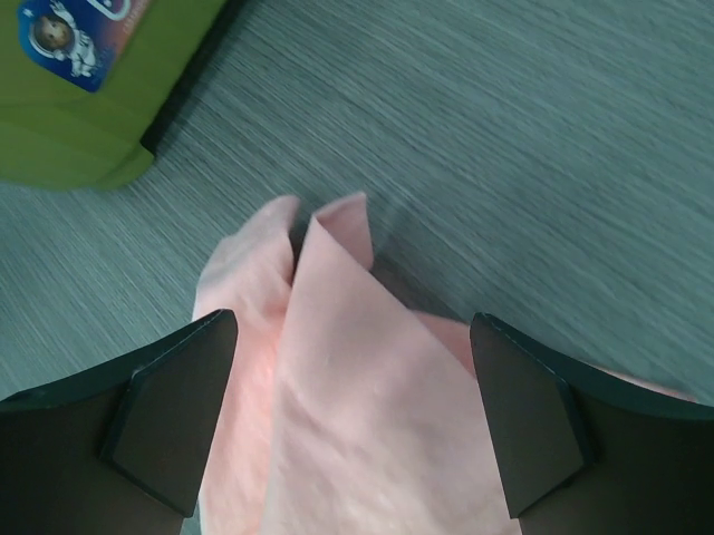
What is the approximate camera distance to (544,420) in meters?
0.090

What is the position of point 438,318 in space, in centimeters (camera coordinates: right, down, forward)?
(3.8, 2.5, 21.0)

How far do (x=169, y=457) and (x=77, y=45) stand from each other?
0.634 feet

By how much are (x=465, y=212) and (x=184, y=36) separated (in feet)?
0.595

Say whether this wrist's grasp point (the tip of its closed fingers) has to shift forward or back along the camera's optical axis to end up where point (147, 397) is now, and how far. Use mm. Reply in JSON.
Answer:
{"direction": "back", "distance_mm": 62}

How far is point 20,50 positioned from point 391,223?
0.176 m

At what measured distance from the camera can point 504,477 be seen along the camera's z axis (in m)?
0.115

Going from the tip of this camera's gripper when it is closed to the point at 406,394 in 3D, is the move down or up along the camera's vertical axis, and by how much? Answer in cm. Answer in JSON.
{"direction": "down", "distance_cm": 3.8}

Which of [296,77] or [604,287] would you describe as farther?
[296,77]

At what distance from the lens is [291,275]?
0.209 m

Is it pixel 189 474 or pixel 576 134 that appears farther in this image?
pixel 576 134

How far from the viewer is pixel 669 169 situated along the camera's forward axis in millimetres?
189

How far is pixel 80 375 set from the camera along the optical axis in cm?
8.4

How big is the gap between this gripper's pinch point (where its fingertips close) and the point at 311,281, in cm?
5.3

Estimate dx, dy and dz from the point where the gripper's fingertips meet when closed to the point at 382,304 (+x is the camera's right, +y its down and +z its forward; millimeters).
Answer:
(13, -1, 49)

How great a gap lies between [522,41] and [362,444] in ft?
0.679

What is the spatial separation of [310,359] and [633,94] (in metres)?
0.190

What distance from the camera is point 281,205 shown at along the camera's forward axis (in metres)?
0.217

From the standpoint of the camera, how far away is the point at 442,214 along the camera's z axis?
21.7 cm

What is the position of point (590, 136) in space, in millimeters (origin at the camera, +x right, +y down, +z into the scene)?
(107, -60, 200)

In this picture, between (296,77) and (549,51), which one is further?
(296,77)

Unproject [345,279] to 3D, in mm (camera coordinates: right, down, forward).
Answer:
(-6, 6, 198)

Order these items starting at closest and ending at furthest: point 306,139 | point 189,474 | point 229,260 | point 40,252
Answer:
point 189,474 → point 229,260 → point 306,139 → point 40,252

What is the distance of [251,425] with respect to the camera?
0.718ft

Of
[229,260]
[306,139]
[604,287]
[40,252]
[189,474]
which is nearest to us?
[189,474]

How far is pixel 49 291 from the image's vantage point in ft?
0.965

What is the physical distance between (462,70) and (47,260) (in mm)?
294
